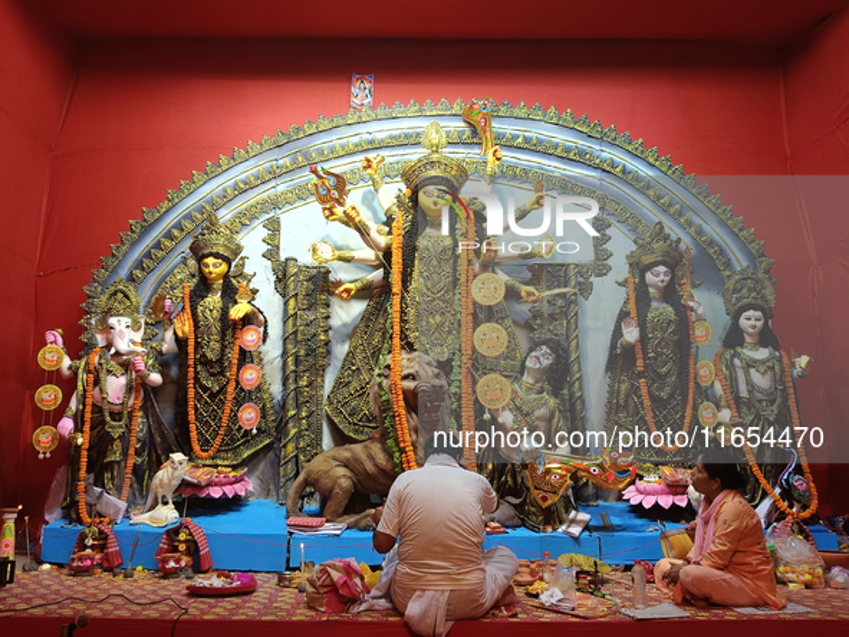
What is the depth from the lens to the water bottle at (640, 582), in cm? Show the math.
Edges: (637, 560), (640, 609)
Actual size across the line of sight ≈ 26.7 cm
Size in the image = √((640 - 637)² + (609 - 560)²) = 49 px
Focal length ≈ 750 px
Depth = focal length · actual size / size in the image = 750 · 26.7 / 49 = 408.7 cm
